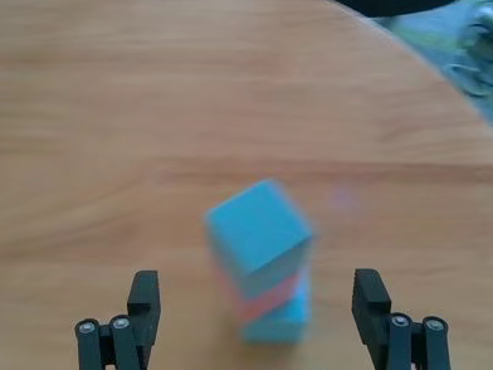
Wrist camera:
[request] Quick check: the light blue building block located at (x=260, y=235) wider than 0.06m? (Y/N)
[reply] N
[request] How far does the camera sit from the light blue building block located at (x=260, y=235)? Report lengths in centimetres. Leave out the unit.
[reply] 18.7
